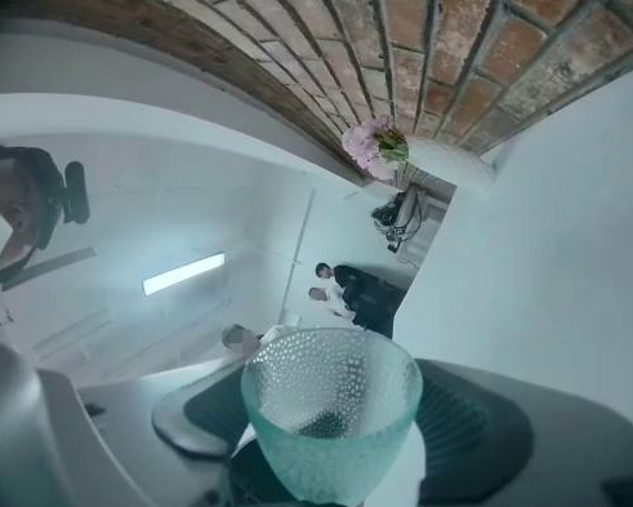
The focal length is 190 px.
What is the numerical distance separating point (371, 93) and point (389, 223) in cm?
152.9

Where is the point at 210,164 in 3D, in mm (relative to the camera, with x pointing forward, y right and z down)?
(2247, -1344, -1127)

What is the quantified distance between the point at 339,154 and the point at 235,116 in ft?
3.257

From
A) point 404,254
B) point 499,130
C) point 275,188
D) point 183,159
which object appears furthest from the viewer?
point 275,188

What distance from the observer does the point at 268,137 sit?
27.10 inches

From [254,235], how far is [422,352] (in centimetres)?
344.1

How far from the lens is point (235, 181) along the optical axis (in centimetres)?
277.3

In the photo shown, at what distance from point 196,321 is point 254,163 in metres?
2.863

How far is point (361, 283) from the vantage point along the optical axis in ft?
8.230

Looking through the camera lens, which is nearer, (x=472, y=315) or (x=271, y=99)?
(x=472, y=315)

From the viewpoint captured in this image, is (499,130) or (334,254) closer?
(499,130)

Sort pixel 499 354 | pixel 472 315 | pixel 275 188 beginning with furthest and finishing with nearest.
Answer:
1. pixel 275 188
2. pixel 472 315
3. pixel 499 354

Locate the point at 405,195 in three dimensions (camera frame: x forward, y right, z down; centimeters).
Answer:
(147.7, 72.2, -48.9)

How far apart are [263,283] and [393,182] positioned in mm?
2827

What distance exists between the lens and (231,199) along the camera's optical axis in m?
2.847

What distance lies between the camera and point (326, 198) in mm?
2832

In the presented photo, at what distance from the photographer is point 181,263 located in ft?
7.929

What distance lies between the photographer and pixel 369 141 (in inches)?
12.77

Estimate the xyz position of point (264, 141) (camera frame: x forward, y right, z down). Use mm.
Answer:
(675, -197, -418)

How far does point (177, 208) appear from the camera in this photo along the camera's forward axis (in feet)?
6.779

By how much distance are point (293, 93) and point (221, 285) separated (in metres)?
3.597

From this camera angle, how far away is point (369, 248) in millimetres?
2746

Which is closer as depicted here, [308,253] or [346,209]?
[346,209]
